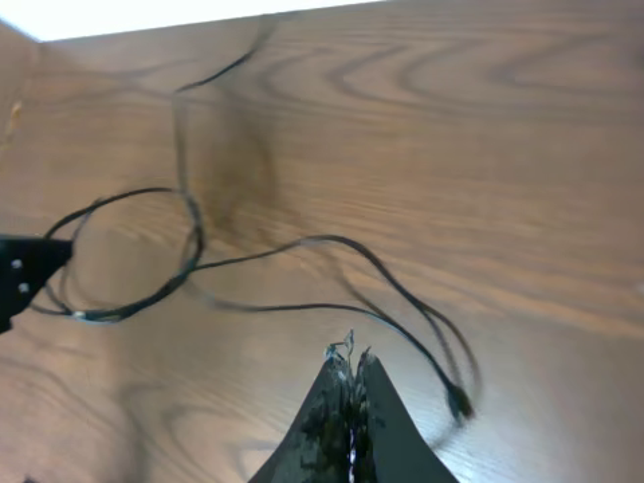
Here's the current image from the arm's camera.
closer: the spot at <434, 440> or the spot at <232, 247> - The spot at <434, 440>.
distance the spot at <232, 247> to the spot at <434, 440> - 12.8in.
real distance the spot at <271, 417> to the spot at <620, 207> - 16.2in.
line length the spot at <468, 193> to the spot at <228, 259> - 12.0in.
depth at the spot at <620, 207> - 14.6in.
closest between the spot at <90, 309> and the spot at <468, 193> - The spot at <468, 193>.
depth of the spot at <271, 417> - 19.4in.
